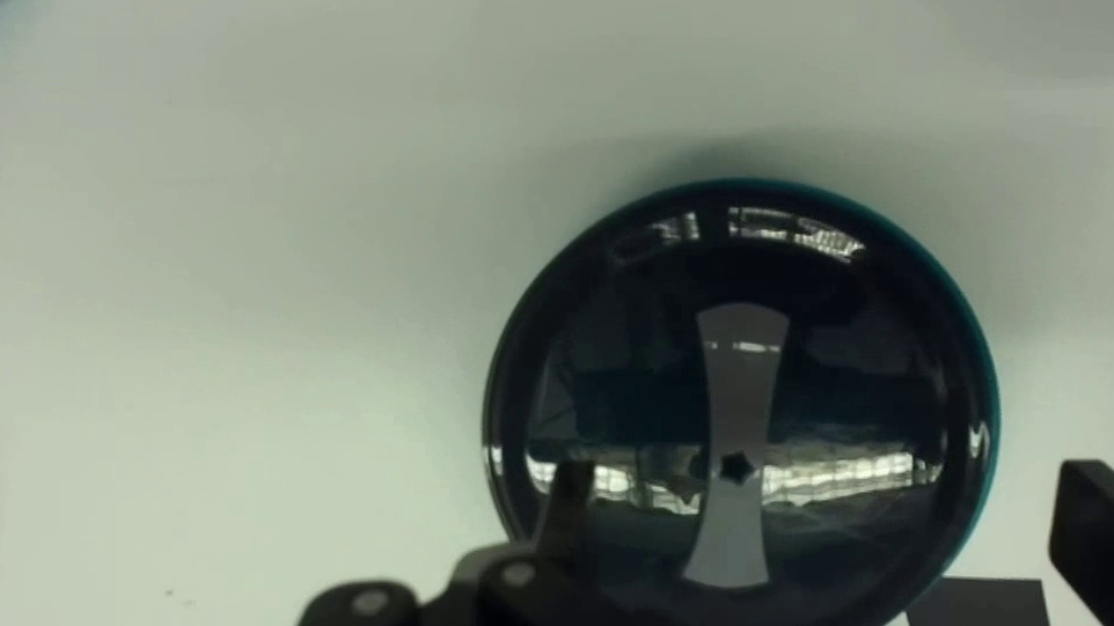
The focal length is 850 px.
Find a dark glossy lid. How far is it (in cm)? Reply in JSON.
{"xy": [742, 355], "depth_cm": 19.9}
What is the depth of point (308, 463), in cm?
23.3
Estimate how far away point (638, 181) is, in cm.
20.6
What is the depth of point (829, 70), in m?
0.196
